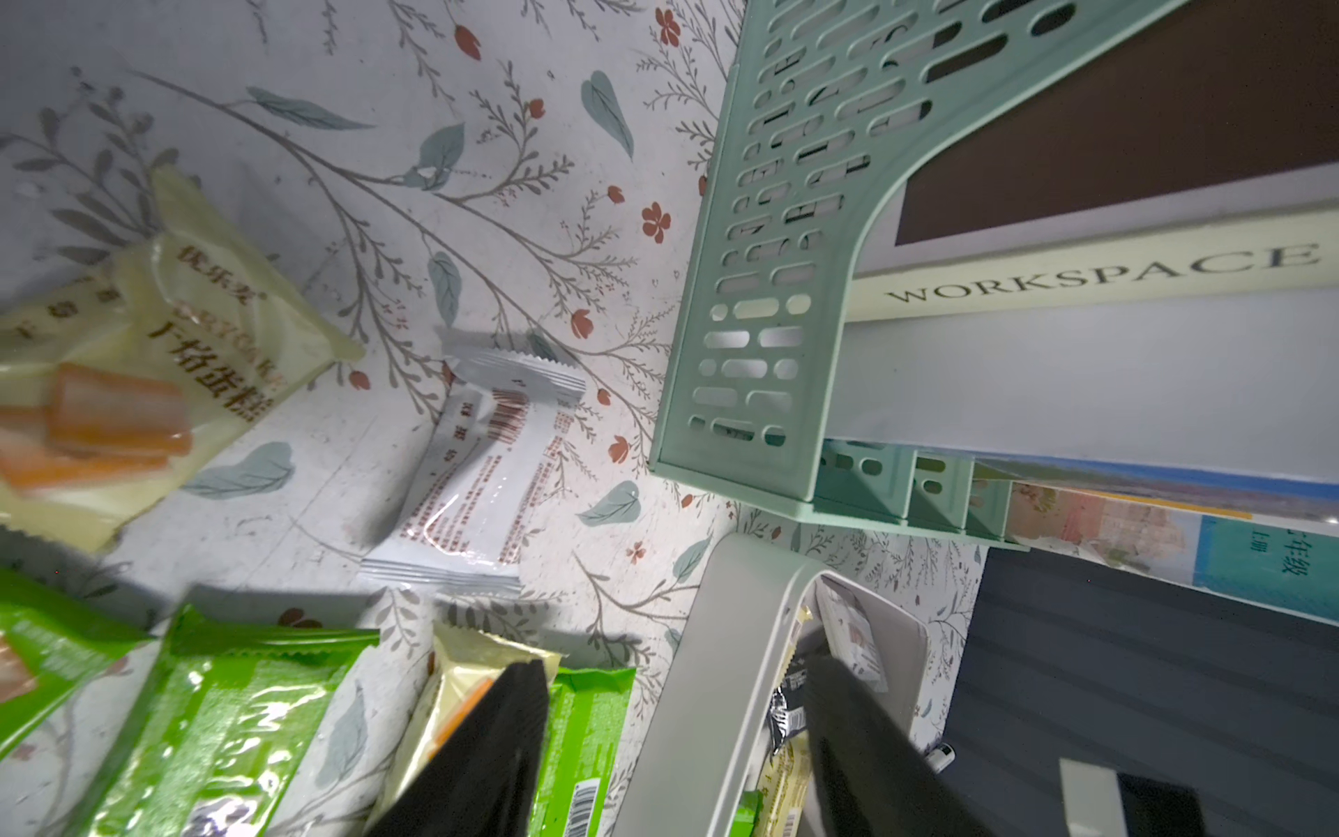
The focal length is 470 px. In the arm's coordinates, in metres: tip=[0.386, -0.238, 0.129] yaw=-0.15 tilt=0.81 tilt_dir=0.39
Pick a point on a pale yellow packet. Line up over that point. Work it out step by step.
Pale yellow packet: pixel (471, 655)
Going straight down, the gripper lands at: (488, 552)
Gap right in the image ≈ -0.006 m
Gap up in the image ≈ -0.035 m
Image right, in the arm's axes = (cos(yaw), sin(yaw)) = (cos(-0.15), sin(-0.15)) = (0.989, -0.149)
Image up, in the arm's axes = (-sin(yaw), cos(yaw)) = (0.149, 0.989)
Move = gap right × image right + gap up × image up = -0.006 × (0.989, -0.149) + (-0.035) × (0.149, 0.989) = (-0.011, -0.034) m
Target = tip + move = (0.386, -0.238) + (-0.011, -0.034) = (0.375, -0.272) m
Distance to move = √((-0.011)² + (-0.034)²) = 0.036 m
Lined up already (within 0.02 m)? 0.036 ≥ 0.02, so no
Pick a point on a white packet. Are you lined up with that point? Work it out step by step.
White packet: pixel (485, 469)
Going straight down, the gripper lands at: (488, 552)
Gap right in the image ≈ -0.002 m
Gap up in the image ≈ 0.029 m
Image right, in the arm's axes = (cos(yaw), sin(yaw)) = (cos(-0.15), sin(-0.15)) = (0.989, -0.149)
Image up, in the arm's axes = (-sin(yaw), cos(yaw)) = (0.149, 0.989)
Move = gap right × image right + gap up × image up = -0.002 × (0.989, -0.149) + 0.029 × (0.149, 0.989) = (0.002, 0.029) m
Target = tip + move = (0.386, -0.238) + (0.002, 0.029) = (0.388, -0.209) m
Distance to move = √(0.002² + 0.029²) = 0.029 m
Lined up (within 0.02 m)? 0.029 ≥ 0.02, so no
